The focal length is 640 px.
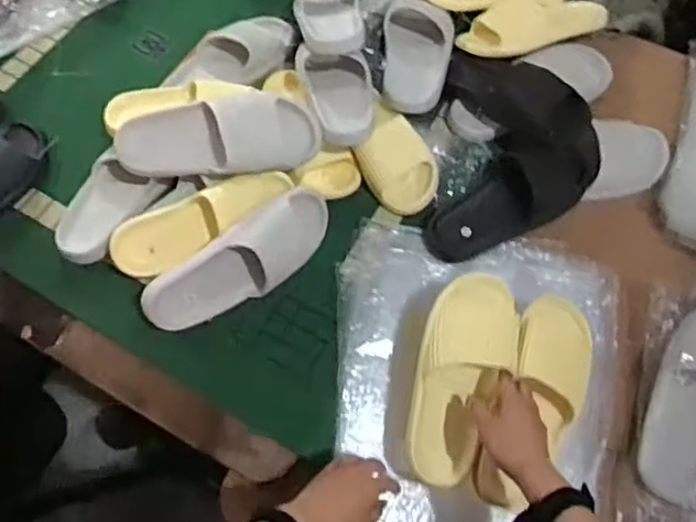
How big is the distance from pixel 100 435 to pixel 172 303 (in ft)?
2.400

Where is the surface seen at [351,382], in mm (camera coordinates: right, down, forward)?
(5, 150, 798)

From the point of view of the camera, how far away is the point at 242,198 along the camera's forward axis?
0.818 meters

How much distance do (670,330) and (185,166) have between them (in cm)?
63.4

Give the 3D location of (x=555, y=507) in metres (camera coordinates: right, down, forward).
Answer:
(0.183, 0.217, 0.570)

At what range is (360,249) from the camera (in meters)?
0.881

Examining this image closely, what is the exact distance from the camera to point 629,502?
2.425ft

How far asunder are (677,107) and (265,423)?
2.410ft

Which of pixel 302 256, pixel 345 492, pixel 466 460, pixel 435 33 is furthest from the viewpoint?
pixel 435 33

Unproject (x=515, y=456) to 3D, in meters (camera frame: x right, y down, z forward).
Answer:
(0.166, 0.193, 0.637)

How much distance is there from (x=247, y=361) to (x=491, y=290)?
0.335 meters

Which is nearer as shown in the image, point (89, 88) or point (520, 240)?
point (520, 240)

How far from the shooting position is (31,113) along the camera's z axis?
985 mm

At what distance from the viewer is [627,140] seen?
85.4cm

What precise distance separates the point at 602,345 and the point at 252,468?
18.18 inches

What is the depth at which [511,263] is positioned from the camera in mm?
864

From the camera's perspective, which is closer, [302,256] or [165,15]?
[302,256]

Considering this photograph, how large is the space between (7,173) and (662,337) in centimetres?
88.9

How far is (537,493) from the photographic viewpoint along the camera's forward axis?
0.593 m

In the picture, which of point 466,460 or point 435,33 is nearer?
point 466,460

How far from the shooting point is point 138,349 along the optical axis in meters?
0.881

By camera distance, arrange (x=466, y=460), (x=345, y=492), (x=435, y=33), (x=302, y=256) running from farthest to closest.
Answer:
1. (x=435, y=33)
2. (x=302, y=256)
3. (x=466, y=460)
4. (x=345, y=492)

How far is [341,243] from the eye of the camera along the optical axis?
86.0 cm
